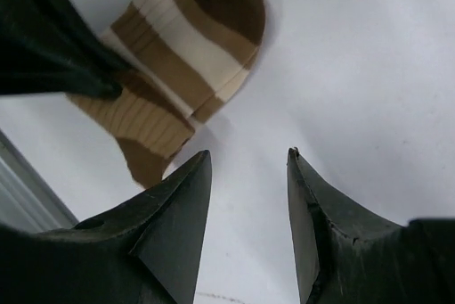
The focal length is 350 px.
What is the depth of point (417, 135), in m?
0.221
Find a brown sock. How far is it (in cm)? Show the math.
Pixel: (188, 33)
Edges: (122, 14), (226, 101)
Size in pixels = √((226 − 122)² + (101 − 14)²) = 136 px
Actual size ≈ 8.4 cm
Depth = focal length × actual size ÷ size in pixels = 350 × 8.4 ÷ 136 = 21.6 cm
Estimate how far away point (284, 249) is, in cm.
26.2
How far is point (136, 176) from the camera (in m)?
0.198
